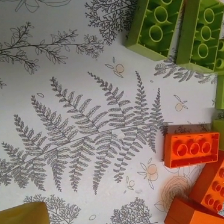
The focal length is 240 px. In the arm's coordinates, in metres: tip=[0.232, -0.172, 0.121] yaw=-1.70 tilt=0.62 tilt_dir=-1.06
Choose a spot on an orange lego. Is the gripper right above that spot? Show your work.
Orange lego: at (197, 223)
Spot straight below the gripper: (69, 156)
Offset right in the image: about 0.110 m
Offset up in the image: about -0.072 m
Image right, in the arm's axes = (cos(yaw), sin(yaw)) = (cos(-1.70), sin(-1.70)) = (-0.129, -0.992)
Image up, in the arm's axes = (-sin(yaw), cos(yaw)) = (0.992, -0.129)
Move = offset right * image right + offset up * image up = 0.110 * (-0.129, -0.992) + (-0.072) * (0.992, -0.129) = (-0.086, -0.100) m
Goal = tip + move = (0.232, -0.172) + (-0.086, -0.100) = (0.146, -0.272) m
Distance to move = sqrt((-0.086)^2 + (-0.100)^2) = 0.132 m
Lined up (within 0.02 m)? 0.132 >= 0.02, so no
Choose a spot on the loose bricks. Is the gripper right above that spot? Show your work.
Loose bricks: at (175, 150)
Spot straight below the gripper: (69, 156)
Offset right in the image: about 0.097 m
Offset up in the image: about -0.003 m
Image right, in the arm's axes = (cos(yaw), sin(yaw)) = (cos(-1.70), sin(-1.70)) = (-0.129, -0.992)
Image up, in the arm's axes = (-sin(yaw), cos(yaw)) = (0.992, -0.129)
Move = offset right * image right + offset up * image up = 0.097 * (-0.129, -0.992) + (-0.003) * (0.992, -0.129) = (-0.015, -0.096) m
Goal = tip + move = (0.232, -0.172) + (-0.015, -0.096) = (0.217, -0.268) m
Distance to move = sqrt((-0.015)^2 + (-0.096)^2) = 0.097 m
Lined up (within 0.02 m)? 0.097 >= 0.02, so no
